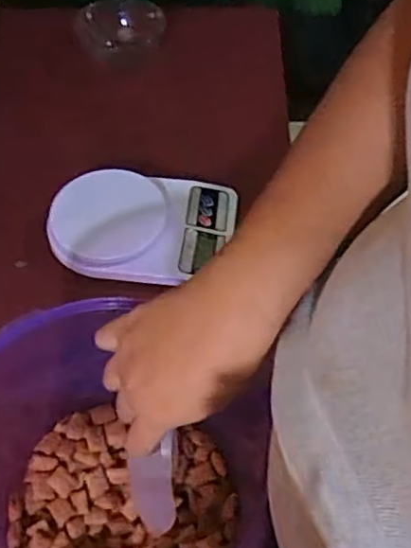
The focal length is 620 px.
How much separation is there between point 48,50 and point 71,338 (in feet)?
1.733

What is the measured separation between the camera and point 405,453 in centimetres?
20.9

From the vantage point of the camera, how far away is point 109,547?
18.71 inches

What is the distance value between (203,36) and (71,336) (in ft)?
1.880

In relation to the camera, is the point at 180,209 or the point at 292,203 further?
the point at 180,209

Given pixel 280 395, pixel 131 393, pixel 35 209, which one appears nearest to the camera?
pixel 280 395

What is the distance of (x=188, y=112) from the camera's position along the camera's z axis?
36.53 inches

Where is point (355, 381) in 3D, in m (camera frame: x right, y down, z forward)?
(0.061, 0.044, 0.255)

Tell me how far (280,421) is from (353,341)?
0.071 m

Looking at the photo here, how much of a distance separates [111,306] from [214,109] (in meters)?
0.580

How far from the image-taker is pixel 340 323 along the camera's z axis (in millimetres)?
284

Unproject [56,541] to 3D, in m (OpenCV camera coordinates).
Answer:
(-0.113, 0.203, 0.465)

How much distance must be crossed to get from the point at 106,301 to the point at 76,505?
0.572ft

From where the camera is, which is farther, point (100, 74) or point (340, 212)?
point (100, 74)

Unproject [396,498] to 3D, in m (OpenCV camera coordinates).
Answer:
(0.064, 0.075, 0.210)

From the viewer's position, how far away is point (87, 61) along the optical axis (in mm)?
886

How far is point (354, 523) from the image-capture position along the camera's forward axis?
0.798 ft

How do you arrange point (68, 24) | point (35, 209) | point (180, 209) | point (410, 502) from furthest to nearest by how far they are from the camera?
1. point (68, 24)
2. point (35, 209)
3. point (180, 209)
4. point (410, 502)

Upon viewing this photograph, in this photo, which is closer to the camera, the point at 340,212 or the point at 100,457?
the point at 340,212

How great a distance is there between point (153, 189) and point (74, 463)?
0.325 meters

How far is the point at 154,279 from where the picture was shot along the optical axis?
637 mm

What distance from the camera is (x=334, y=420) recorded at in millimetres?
262

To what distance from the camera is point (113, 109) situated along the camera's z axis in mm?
892
